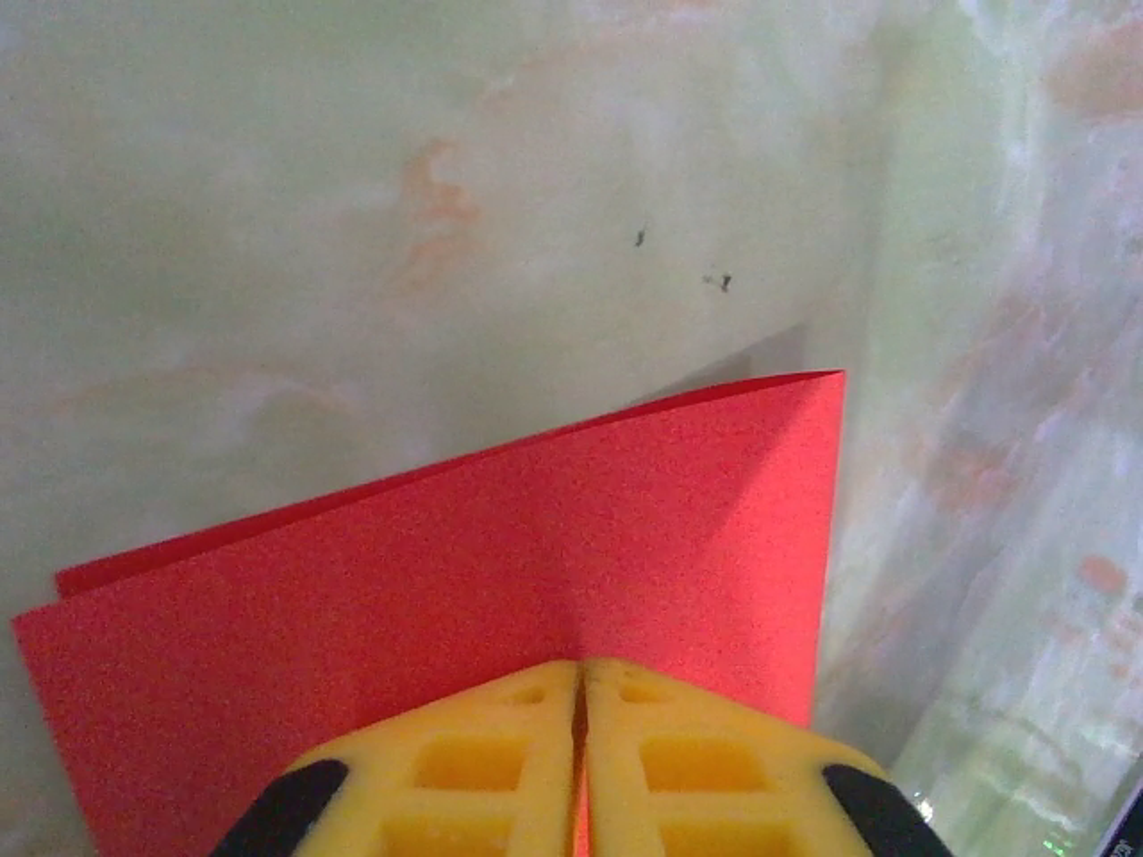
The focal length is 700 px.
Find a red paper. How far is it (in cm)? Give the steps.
Position in the image: (652, 534)
Opposite edges: (47, 712), (828, 539)
Size in pixels = √((828 - 47)² + (712 - 539)²) = 800 px
Real size ≈ 10.2 cm
Depth = focal length · real size / size in pixels = 700 · 10.2 / 800 = 8.9 cm
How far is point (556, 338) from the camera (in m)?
0.081
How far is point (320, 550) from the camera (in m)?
0.068
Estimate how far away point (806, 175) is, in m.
0.102
